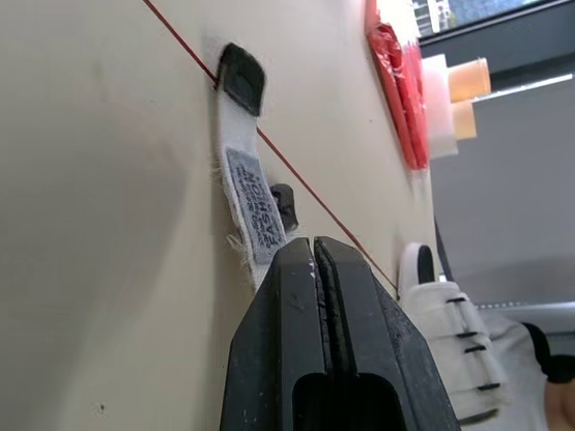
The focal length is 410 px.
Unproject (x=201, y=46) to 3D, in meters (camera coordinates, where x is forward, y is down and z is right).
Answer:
(0.124, -0.052, -0.026)

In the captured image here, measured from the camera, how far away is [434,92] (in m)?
0.56

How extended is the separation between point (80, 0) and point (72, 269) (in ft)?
0.19

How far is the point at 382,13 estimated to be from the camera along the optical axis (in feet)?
1.21

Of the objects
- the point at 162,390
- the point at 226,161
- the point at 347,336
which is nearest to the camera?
the point at 347,336

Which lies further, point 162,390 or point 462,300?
point 462,300

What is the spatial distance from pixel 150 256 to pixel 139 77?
0.143 feet

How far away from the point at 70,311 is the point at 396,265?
0.32 metres

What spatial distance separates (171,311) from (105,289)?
0.062 ft

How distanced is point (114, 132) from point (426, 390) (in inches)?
3.06

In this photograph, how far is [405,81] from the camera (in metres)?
0.41

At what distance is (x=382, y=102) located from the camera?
0.40 m

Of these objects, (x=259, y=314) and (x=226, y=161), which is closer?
(x=259, y=314)

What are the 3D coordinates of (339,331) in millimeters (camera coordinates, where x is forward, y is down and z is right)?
(65, 18, 8)

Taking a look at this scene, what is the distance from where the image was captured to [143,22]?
0.10 m

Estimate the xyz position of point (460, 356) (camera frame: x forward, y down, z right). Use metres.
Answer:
(0.323, 0.112, 0.137)

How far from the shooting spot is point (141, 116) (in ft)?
0.31

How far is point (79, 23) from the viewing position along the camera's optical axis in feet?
0.27

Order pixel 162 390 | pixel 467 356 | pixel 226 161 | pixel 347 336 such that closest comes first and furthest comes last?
pixel 347 336, pixel 162 390, pixel 226 161, pixel 467 356

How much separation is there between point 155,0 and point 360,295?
9.4 centimetres

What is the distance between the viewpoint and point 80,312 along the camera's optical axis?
72 mm

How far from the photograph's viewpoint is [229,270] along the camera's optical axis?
4.59 inches

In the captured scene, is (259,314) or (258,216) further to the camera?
(258,216)
